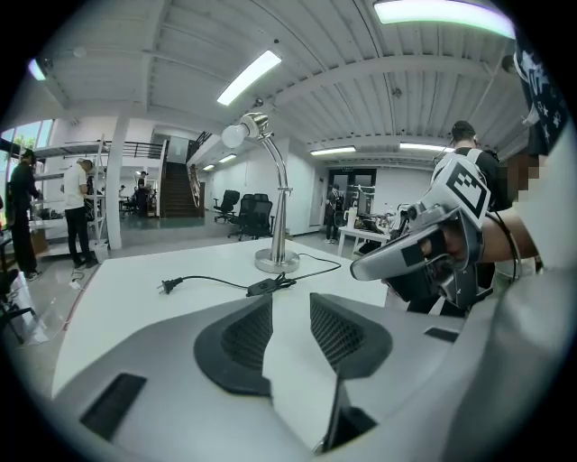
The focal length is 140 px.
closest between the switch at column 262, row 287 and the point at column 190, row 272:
The switch at column 262, row 287
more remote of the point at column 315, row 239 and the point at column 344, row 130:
The point at column 315, row 239
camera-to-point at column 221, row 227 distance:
11.2 ft
